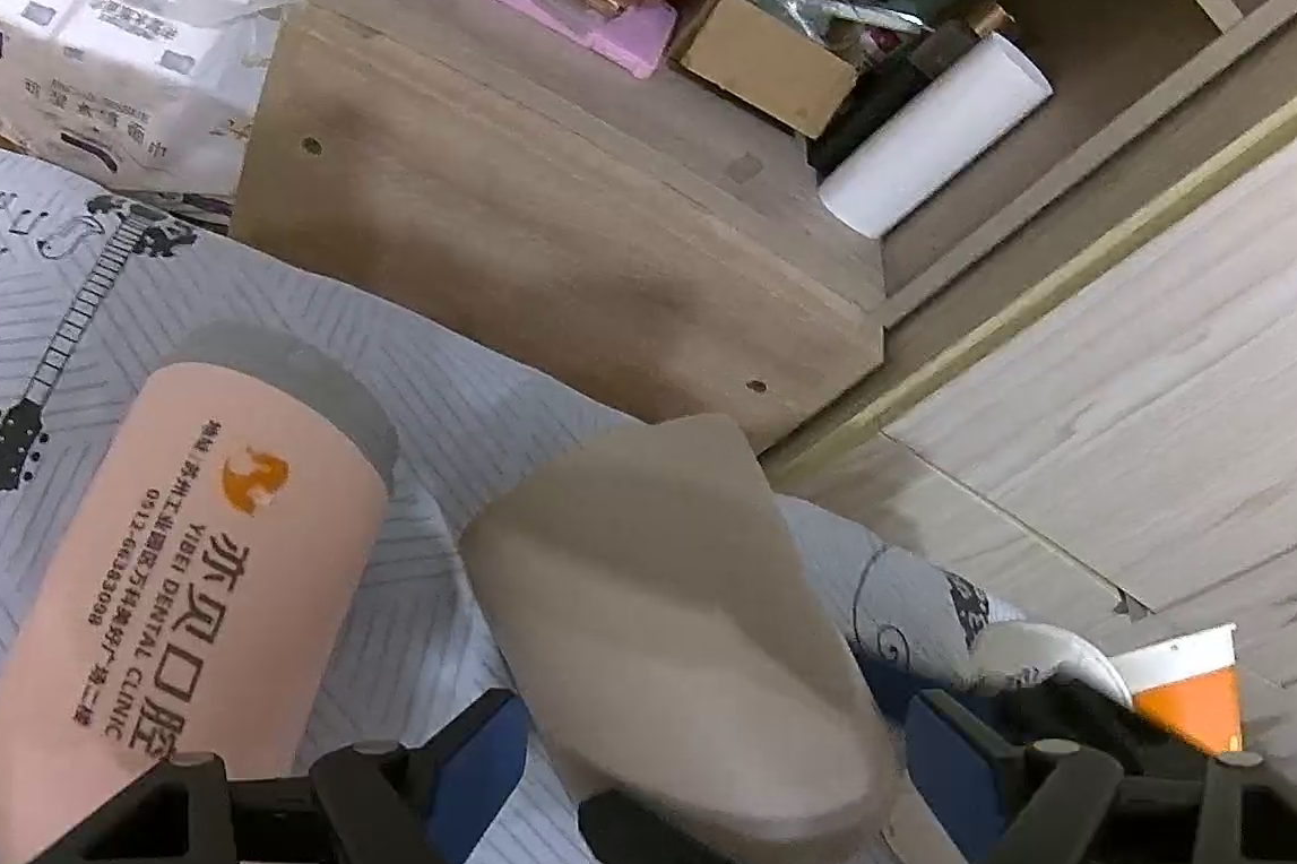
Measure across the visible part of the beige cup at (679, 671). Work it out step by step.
Real span ≈ 6.6 cm
Endpoints: (541, 738), (823, 602)
Apparent span = √((823 - 541)² + (738 - 602)²) = 313 px
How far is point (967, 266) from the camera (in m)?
0.530
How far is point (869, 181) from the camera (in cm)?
54.7
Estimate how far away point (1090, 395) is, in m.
0.515
